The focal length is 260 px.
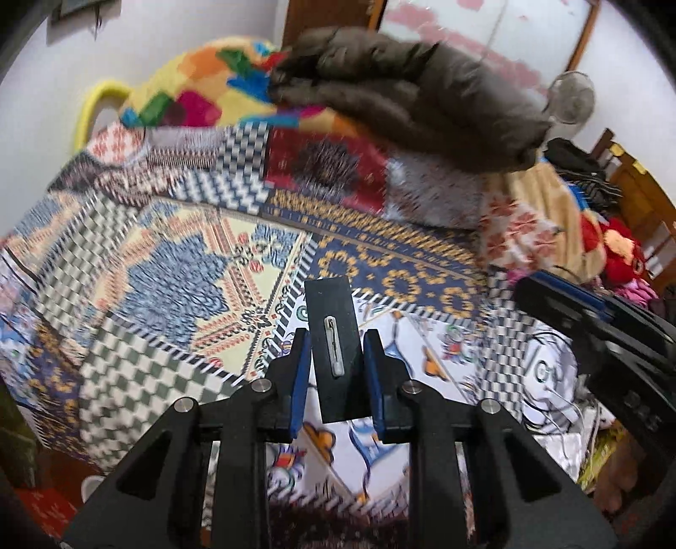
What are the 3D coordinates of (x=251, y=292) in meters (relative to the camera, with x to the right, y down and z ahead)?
(-0.083, 0.019, 0.237)

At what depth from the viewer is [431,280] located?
0.932ft

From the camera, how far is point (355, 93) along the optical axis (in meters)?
0.325

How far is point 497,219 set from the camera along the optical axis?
1.098 feet

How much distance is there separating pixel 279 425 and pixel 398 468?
17.7 centimetres

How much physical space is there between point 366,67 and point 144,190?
38.2cm

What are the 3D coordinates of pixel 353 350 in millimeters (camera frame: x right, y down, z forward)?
(6, 34, 111)

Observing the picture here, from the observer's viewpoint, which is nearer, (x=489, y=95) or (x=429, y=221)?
(x=489, y=95)

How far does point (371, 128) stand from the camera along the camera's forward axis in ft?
1.153

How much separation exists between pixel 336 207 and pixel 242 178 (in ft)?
0.446

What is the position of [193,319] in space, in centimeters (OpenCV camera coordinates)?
(-13.4, 4.4, 21.0)

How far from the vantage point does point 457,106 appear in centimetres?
25.2

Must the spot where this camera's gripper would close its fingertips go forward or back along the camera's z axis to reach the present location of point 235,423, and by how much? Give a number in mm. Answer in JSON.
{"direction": "back", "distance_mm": 74}

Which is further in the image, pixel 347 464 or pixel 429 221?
pixel 429 221

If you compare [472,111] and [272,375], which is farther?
[472,111]

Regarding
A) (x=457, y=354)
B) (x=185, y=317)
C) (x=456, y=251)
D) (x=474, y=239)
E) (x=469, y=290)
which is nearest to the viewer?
(x=185, y=317)

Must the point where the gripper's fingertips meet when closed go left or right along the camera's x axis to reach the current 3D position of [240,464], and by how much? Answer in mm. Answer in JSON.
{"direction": "left", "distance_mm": 22}

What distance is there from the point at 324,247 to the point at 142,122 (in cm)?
56.2

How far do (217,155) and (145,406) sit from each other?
397mm

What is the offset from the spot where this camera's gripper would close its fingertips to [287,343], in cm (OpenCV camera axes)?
(-4.4, 2.7, 8.7)

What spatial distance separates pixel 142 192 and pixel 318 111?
11.61 inches

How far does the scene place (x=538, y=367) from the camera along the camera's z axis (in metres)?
0.328

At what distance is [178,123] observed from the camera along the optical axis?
0.404 metres

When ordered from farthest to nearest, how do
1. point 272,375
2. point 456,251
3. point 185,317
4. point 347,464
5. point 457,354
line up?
point 456,251
point 457,354
point 185,317
point 347,464
point 272,375

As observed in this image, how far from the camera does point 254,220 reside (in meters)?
0.283

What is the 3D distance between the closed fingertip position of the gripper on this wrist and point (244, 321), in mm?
123

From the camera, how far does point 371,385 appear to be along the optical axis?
86mm
